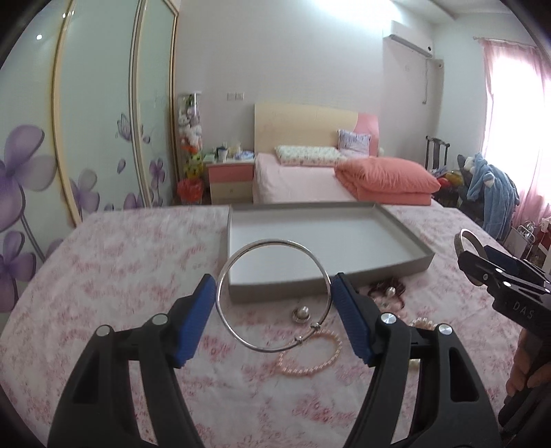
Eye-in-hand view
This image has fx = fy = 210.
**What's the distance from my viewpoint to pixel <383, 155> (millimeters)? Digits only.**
2289

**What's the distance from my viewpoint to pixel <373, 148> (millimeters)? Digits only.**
2232

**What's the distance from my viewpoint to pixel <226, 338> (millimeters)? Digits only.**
199

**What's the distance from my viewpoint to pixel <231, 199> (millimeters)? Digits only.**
2080

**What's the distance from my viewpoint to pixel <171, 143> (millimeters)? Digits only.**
1921

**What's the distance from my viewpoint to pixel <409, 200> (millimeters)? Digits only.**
1244

